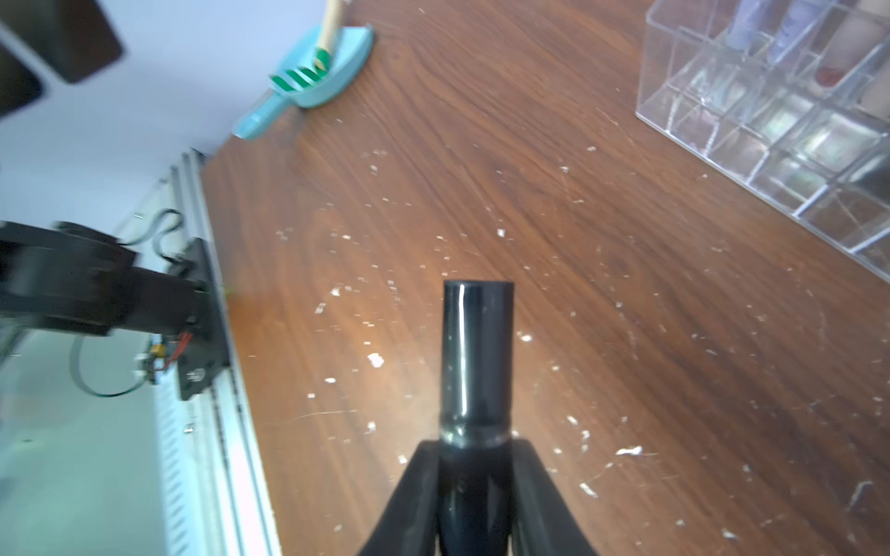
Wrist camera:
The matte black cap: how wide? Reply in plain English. Around 2.0 centimetres, I'd say.
